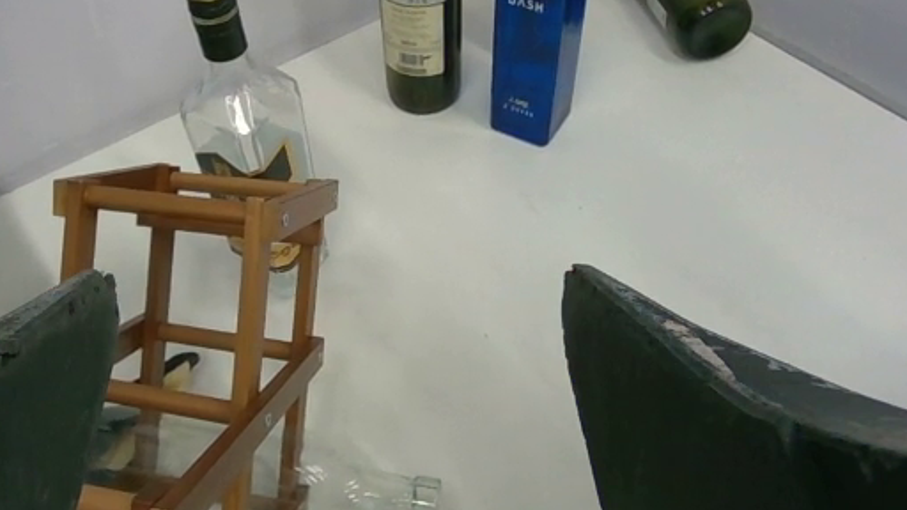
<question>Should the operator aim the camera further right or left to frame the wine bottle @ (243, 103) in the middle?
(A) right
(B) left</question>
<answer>(B)</answer>
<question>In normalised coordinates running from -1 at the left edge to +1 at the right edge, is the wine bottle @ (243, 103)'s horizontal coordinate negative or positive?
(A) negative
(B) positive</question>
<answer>(A)</answer>
